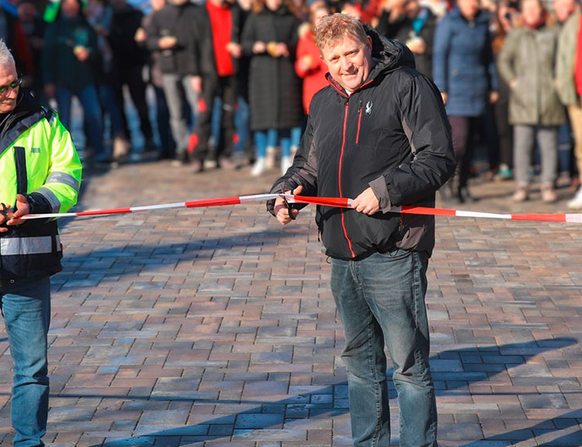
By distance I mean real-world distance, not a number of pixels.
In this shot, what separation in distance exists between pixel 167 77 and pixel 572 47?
466 cm

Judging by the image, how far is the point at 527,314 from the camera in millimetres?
7929

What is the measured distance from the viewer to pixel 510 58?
12472 millimetres

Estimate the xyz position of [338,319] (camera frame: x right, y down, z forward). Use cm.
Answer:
(27, 54, 786)

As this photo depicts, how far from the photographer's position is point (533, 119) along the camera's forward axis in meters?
12.1

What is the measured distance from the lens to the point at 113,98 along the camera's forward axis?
1537cm

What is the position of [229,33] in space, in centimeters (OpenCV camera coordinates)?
(-64, -197, 1424)

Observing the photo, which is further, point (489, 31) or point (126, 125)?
point (126, 125)

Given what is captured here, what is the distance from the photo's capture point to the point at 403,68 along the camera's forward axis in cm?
501

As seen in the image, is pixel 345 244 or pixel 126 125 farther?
pixel 126 125

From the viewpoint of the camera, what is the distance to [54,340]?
24.2ft

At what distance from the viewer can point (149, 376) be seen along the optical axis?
6702 mm

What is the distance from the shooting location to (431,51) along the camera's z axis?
12947 millimetres

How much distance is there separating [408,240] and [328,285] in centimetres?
393

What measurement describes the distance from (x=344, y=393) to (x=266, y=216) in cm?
533

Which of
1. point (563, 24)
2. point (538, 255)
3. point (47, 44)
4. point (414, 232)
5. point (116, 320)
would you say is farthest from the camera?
point (47, 44)

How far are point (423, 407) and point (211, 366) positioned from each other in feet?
6.78

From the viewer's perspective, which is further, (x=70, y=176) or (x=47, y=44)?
(x=47, y=44)

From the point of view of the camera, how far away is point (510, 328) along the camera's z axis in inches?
299

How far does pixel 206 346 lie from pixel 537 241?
390 centimetres

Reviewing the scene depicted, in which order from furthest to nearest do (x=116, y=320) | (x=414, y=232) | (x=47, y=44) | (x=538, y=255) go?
(x=47, y=44) → (x=538, y=255) → (x=116, y=320) → (x=414, y=232)

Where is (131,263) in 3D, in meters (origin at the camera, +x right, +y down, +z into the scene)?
(-1.10, 0.28, 9.56)

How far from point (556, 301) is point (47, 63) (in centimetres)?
789
